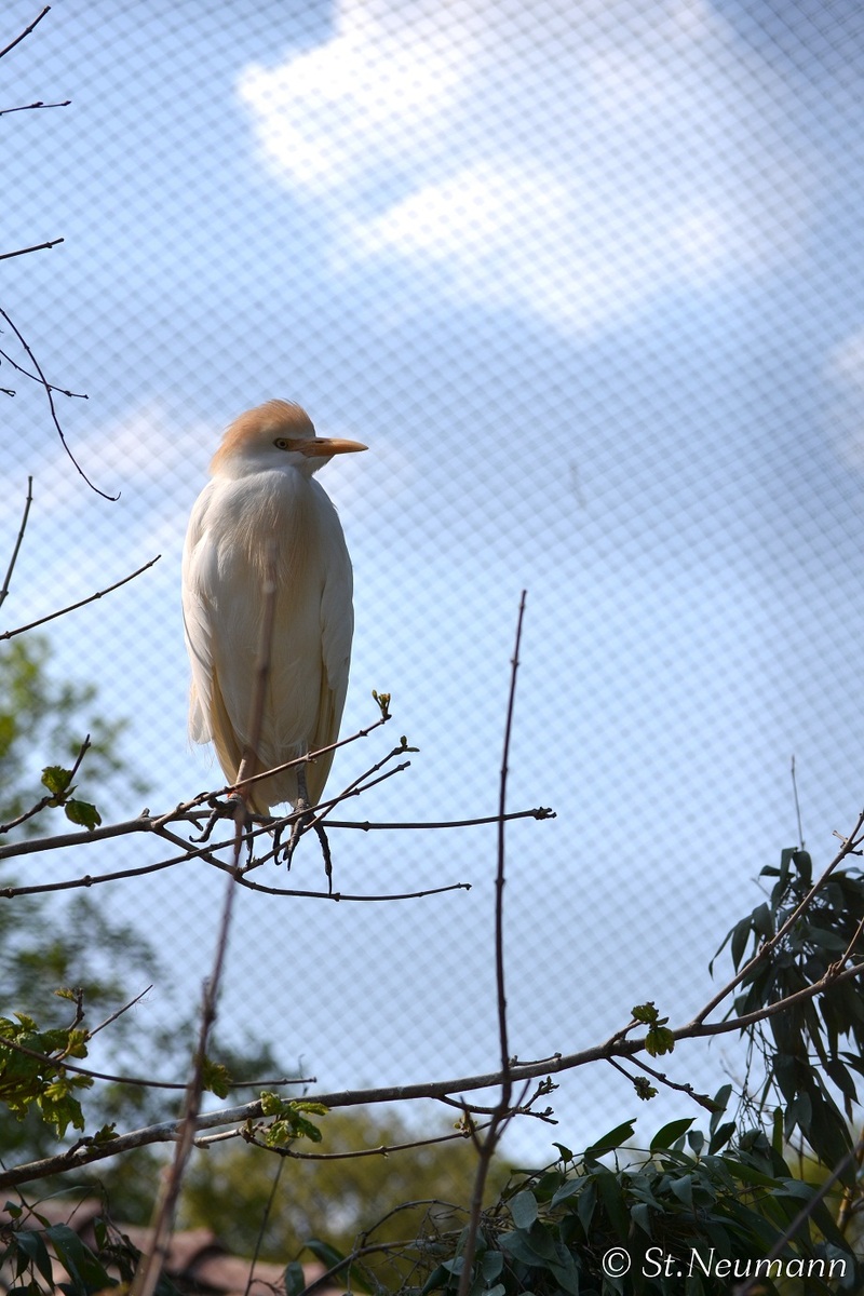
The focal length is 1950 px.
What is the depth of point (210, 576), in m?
1.683
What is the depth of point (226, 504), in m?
1.698
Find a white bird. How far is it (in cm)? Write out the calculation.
Position in the image: (233, 603)
Edge pixels: (268, 401), (268, 809)
Size in the image = 809 - 401 = 408 px
Physical size ≈ 36.0 cm
Distance = focal length * physical size / size in the image = 1950 * 36.0 / 408 = 172.1 cm
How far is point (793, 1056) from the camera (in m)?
1.405
